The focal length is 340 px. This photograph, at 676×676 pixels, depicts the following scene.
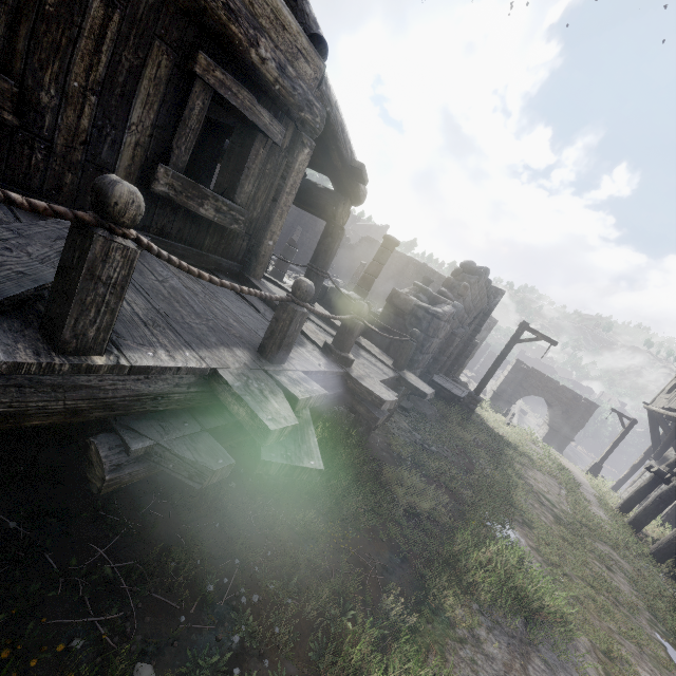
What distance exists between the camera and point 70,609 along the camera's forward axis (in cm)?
239

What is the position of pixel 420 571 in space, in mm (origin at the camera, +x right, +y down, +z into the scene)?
(1105, 3118, 4504)

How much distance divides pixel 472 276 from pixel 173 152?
9.29m

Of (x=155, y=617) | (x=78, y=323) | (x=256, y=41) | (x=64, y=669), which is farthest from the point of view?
(x=256, y=41)

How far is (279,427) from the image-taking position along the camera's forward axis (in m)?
2.04

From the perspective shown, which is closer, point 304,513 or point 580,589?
point 304,513

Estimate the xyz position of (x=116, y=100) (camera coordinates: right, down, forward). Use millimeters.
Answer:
(-1969, -2110, 3008)

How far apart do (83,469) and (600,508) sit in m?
16.2

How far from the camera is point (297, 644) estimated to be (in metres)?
2.96

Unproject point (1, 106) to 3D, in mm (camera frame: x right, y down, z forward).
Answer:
(-2440, -1681, 2451)

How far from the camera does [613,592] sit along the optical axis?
22.2ft

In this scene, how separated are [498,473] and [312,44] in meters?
10.7

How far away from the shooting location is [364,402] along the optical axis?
13.5 feet

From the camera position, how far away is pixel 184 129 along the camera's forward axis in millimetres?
3473

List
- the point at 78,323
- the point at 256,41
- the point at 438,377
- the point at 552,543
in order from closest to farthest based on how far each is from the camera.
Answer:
the point at 78,323, the point at 256,41, the point at 552,543, the point at 438,377

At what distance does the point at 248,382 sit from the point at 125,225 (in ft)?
3.90

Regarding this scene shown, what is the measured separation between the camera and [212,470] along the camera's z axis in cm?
203

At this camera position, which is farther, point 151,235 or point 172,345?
point 151,235

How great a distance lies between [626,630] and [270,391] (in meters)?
7.76

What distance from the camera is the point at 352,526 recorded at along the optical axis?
15.2 feet

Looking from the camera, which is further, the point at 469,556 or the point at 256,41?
the point at 469,556

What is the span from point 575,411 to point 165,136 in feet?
120

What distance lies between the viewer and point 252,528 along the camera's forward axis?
3.80 m
